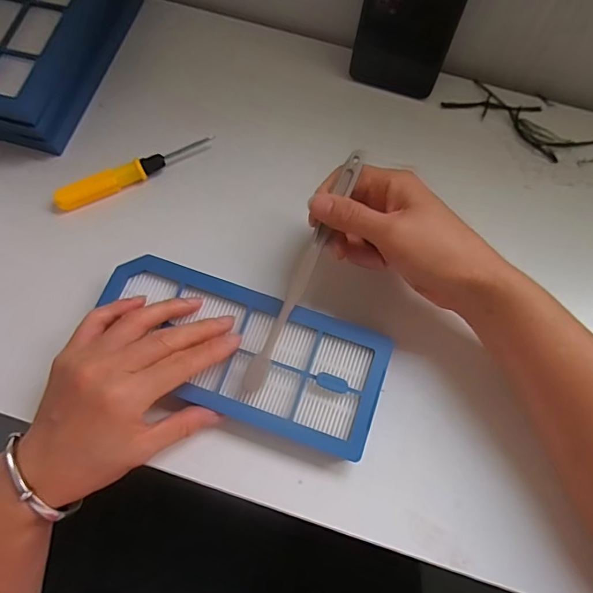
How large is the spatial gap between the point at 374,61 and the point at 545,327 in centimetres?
26.9

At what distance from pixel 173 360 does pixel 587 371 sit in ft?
0.799

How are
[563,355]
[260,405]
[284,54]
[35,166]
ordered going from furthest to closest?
[284,54] → [35,166] → [260,405] → [563,355]

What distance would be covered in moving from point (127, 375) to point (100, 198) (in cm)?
16.4

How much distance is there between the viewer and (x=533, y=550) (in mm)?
288

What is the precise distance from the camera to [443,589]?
0.543 m

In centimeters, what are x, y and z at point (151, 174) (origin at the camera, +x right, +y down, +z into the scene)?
(-12.0, -10.1, 37.2)

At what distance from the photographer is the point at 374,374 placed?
311 mm

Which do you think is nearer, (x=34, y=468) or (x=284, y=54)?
(x=34, y=468)

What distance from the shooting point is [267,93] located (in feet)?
1.356

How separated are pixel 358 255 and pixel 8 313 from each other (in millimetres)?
274

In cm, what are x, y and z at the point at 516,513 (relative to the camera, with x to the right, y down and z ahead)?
(14.5, 14.2, 29.6)

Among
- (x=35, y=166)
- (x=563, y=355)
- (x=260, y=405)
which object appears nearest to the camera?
(x=563, y=355)

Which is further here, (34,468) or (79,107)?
(79,107)

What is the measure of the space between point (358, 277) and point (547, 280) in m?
0.178

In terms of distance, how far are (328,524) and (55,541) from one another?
26.5cm

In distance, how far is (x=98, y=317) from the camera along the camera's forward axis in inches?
11.88

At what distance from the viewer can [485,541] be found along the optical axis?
11.54 inches

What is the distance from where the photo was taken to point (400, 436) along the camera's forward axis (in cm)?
31.3

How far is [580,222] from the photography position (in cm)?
38.0

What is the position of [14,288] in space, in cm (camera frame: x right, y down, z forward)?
(-22.3, -0.7, 35.7)

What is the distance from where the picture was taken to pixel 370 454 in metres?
0.310
